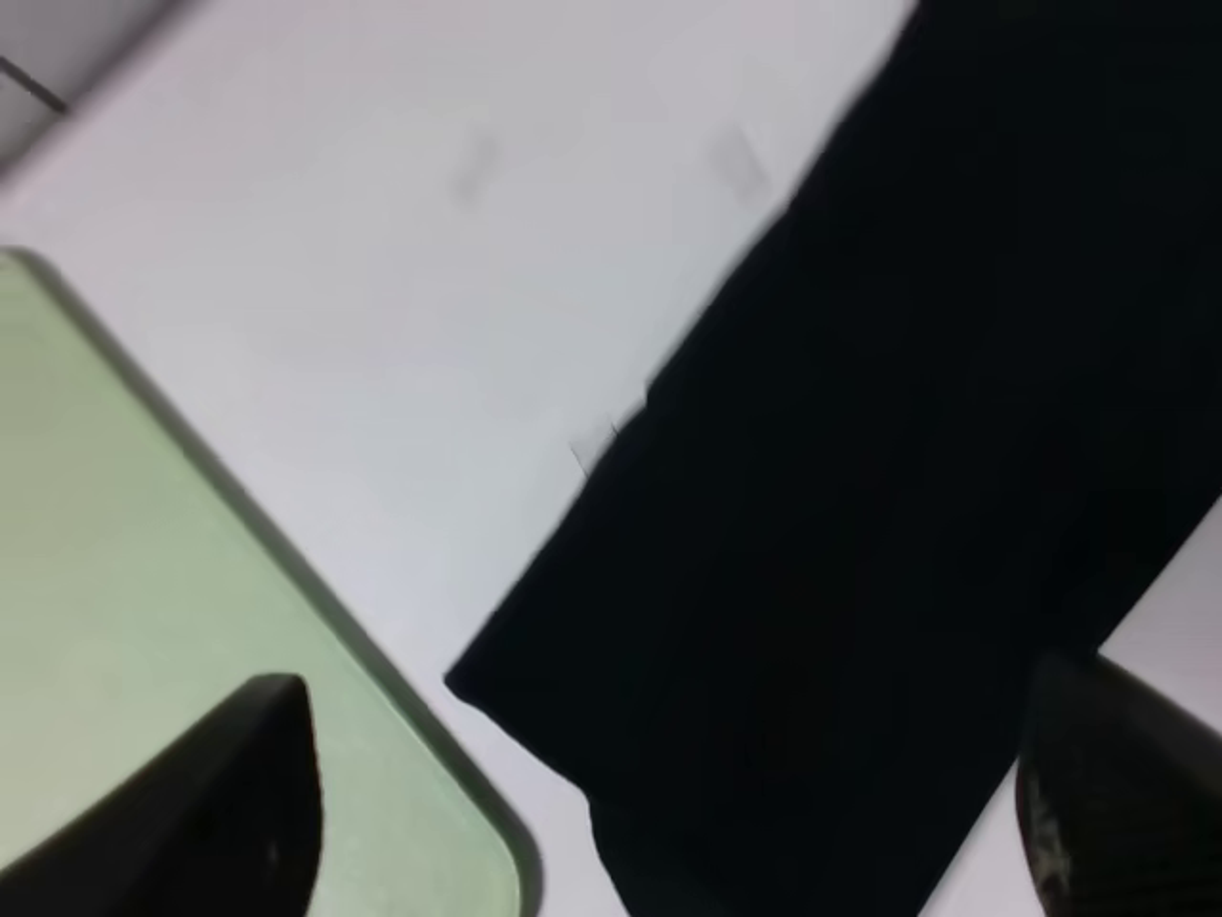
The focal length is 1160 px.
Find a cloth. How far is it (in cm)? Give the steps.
Location: (923, 453)
Opposite edges: (711, 306), (1131, 605)
Apparent span = √((1131 - 711)² + (605 - 306)²) = 516 px
Real span ≈ 19.4 cm
Depth = focal length · real span / apparent span = 1160 · 19.4 / 516 = 43.6 cm
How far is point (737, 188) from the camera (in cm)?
47.8
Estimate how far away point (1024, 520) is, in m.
0.436
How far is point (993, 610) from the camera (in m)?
0.434
